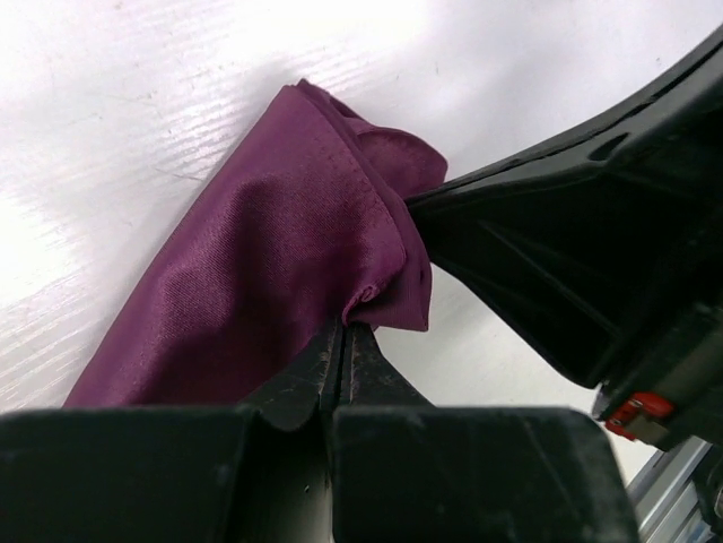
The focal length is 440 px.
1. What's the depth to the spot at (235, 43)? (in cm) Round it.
It's roughly 14 cm from the lens.
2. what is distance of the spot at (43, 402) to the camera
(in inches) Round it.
5 in.
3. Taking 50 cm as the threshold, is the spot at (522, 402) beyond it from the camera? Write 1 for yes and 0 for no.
0
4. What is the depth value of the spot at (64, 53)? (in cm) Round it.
Roughly 12 cm from the viewpoint.
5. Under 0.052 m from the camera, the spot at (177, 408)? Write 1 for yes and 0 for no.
1
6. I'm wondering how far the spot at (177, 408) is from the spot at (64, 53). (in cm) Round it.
Estimated: 14 cm.
